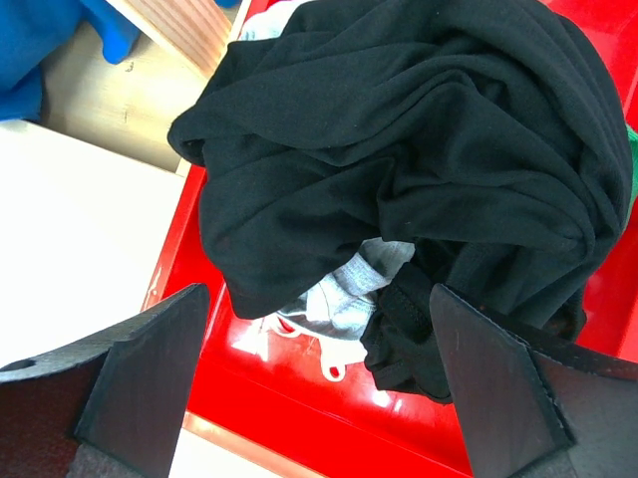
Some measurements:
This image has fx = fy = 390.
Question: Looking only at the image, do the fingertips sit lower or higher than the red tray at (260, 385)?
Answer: The fingertips are higher in the image.

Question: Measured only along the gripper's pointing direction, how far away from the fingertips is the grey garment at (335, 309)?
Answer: About 4.1 centimetres along the axis.

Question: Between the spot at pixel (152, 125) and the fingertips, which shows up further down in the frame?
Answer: The fingertips are further down in the frame.

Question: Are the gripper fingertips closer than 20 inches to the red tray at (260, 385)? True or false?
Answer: True.

